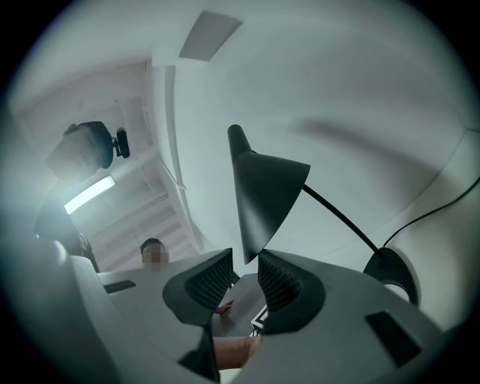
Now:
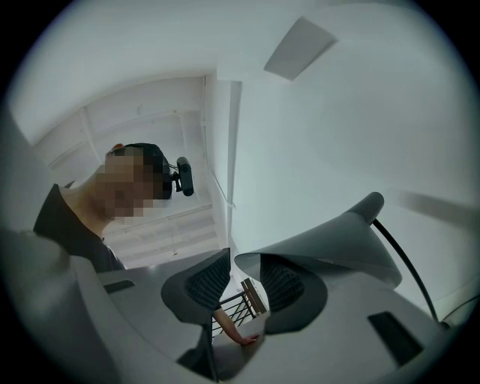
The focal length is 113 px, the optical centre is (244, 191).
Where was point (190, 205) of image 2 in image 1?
[145, 199]
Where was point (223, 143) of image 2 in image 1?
[163, 126]
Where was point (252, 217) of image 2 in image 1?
[199, 191]
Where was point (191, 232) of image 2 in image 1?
[154, 227]
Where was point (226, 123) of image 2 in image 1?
[163, 105]
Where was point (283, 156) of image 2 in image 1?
[207, 126]
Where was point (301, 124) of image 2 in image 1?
[214, 96]
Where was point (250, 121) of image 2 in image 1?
[182, 100]
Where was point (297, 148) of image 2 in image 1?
[214, 117]
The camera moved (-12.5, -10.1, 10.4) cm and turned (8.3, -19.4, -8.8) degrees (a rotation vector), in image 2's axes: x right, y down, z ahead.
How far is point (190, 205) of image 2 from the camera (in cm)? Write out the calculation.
Match in image 1: (145, 199)
Lens distortion: too large to triangulate
Depth ≈ 256.9 cm
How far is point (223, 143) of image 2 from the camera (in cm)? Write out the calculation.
Match in image 1: (163, 126)
Lens distortion: too large to triangulate
Depth ≈ 97.0 cm
